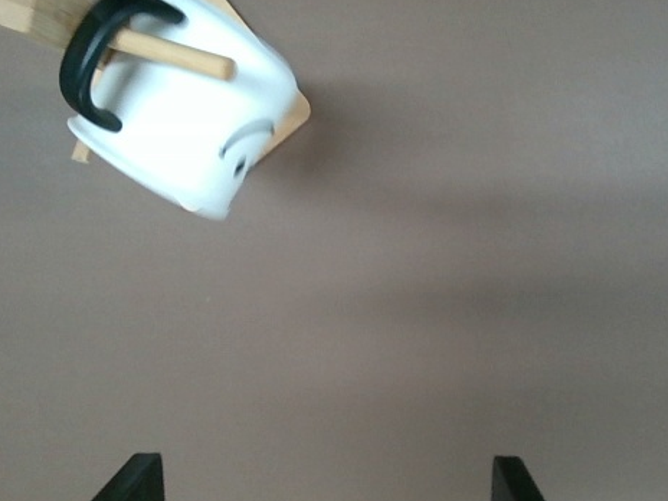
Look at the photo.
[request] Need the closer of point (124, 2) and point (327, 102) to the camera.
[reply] point (124, 2)
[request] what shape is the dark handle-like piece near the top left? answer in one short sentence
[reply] it's curved like a hook or an open c.
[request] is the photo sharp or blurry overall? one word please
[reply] blurry
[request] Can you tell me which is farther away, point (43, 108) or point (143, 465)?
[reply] point (43, 108)
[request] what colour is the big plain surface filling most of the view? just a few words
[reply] a dull greyish brown
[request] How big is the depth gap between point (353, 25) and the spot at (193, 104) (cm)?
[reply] 27.3
